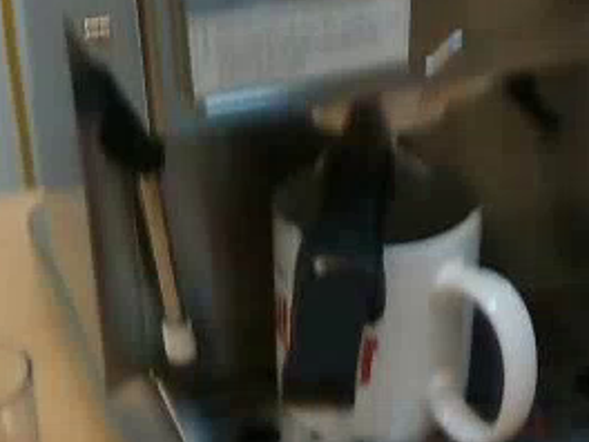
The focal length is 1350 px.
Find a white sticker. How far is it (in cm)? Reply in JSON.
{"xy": [275, 43], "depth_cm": 39.6}
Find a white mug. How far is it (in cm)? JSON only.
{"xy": [413, 360], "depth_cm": 52.0}
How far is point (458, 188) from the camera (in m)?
0.522
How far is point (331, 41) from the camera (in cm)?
40.3
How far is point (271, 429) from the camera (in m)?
0.556
